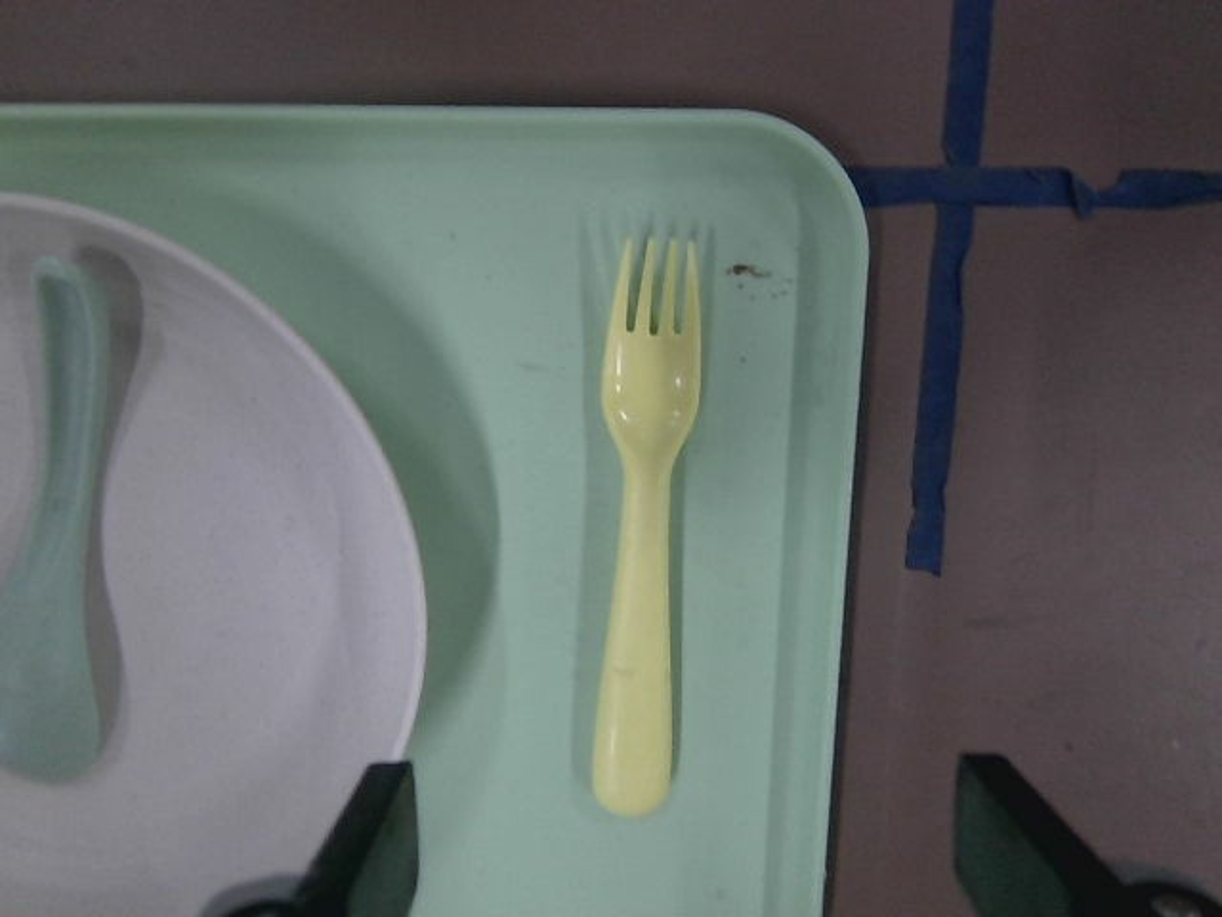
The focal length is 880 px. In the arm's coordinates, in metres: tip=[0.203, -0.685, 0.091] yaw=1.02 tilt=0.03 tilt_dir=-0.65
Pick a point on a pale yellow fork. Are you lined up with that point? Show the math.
Pale yellow fork: pixel (652, 367)
Going straight down, the gripper lands at: (662, 637)
Gap right in the image ~ -0.003 m
Gap up in the image ~ 0.073 m
Image right, in the arm's axes = (cos(yaw), sin(yaw)) = (cos(1.02), sin(1.02)) = (0.523, 0.852)
Image up, in the arm's axes = (-sin(yaw), cos(yaw)) = (-0.852, 0.523)
Move = gap right * image right + gap up * image up = -0.003 * (0.523, 0.852) + 0.073 * (-0.852, 0.523) = (-0.064, 0.036) m
Goal = tip + move = (0.203, -0.685) + (-0.064, 0.036) = (0.139, -0.649) m
Length of the move = sqrt((-0.064)**2 + 0.036**2) = 0.073 m
Lined up (within 0.02 m)? 0.073 >= 0.02, so no
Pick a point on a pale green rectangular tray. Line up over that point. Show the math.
Pale green rectangular tray: pixel (434, 247)
Going straight down, the gripper lands at: (662, 637)
Gap right in the image ~ -0.059 m
Gap up in the image ~ 0.105 m
Image right, in the arm's axes = (cos(yaw), sin(yaw)) = (cos(1.02), sin(1.02)) = (0.523, 0.852)
Image up, in the arm's axes = (-sin(yaw), cos(yaw)) = (-0.852, 0.523)
Move = gap right * image right + gap up * image up = -0.059 * (0.523, 0.852) + 0.105 * (-0.852, 0.523) = (-0.120, 0.005) m
Goal = tip + move = (0.203, -0.685) + (-0.120, 0.005) = (0.083, -0.680) m
Length of the move = sqrt((-0.120)**2 + 0.005**2) = 0.120 m
Lined up before moving (within 0.02 m)? 0.120 >= 0.02, so no
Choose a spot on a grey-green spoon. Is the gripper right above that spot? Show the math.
Grey-green spoon: pixel (48, 698)
Going straight down, the gripper lands at: (662, 637)
Gap right in the image ~ -0.171 m
Gap up in the image ~ -0.016 m
Image right, in the arm's axes = (cos(yaw), sin(yaw)) = (cos(1.02), sin(1.02)) = (0.523, 0.852)
Image up, in the arm's axes = (-sin(yaw), cos(yaw)) = (-0.852, 0.523)
Move = gap right * image right + gap up * image up = -0.171 * (0.523, 0.852) + (-0.016) * (-0.852, 0.523) = (-0.076, -0.154) m
Goal = tip + move = (0.203, -0.685) + (-0.076, -0.154) = (0.127, -0.839) m
Length of the move = sqrt((-0.076)**2 + (-0.154)**2) = 0.172 m
Lined up (within 0.02 m)? 0.172 >= 0.02, so no
